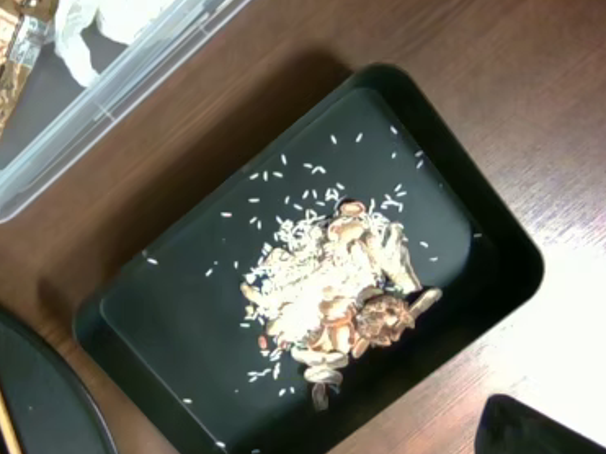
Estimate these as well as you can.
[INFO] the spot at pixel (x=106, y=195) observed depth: 35.9 centimeters
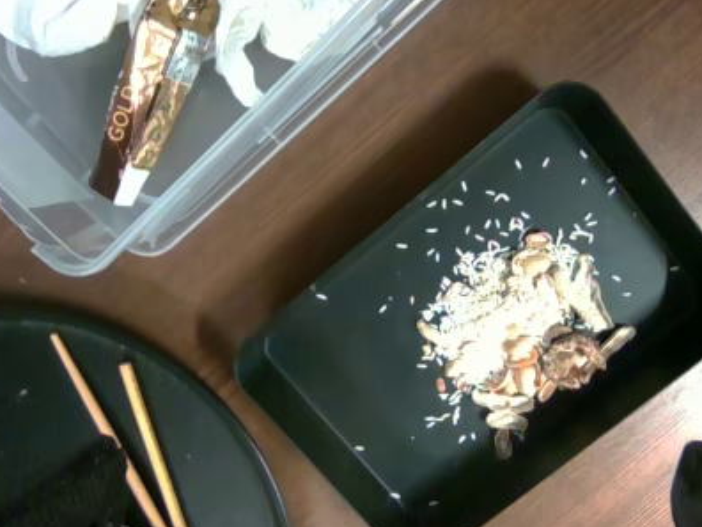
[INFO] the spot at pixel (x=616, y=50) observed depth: 34.7 centimeters
